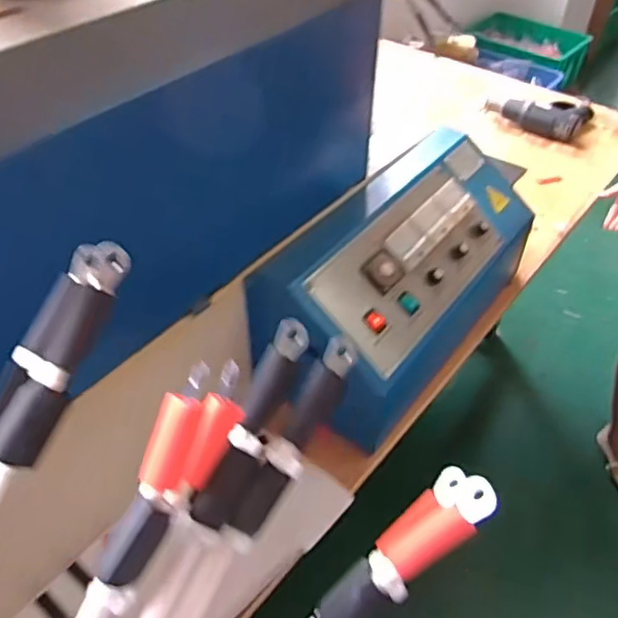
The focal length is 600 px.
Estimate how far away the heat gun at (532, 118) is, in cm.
163.5
